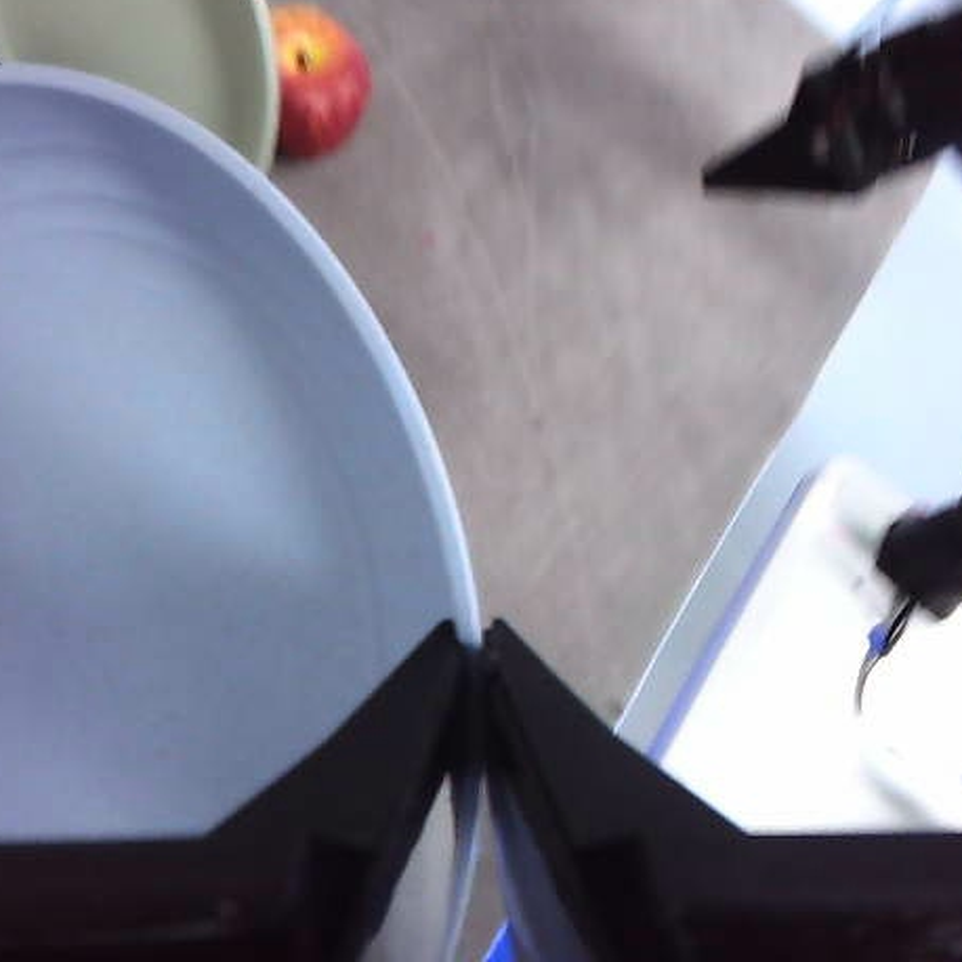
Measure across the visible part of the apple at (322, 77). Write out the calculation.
Physical size ≈ 7.7 cm
Edge pixels: (319, 9), (326, 152)
Apparent size = √((326 − 319)² + (152 − 9)²) = 143 px
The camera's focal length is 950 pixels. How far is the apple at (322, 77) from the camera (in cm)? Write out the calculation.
Distance = focal length × physical size / apparent size = 950 × 7.7 / 143 = 51.2 cm
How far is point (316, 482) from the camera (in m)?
0.157
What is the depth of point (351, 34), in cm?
61.3
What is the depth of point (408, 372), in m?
0.534
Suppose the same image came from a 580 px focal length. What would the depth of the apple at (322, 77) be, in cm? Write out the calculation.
Distance = focal length × physical size / apparent size = 580 × 7.7 / 143 = 31.2 cm
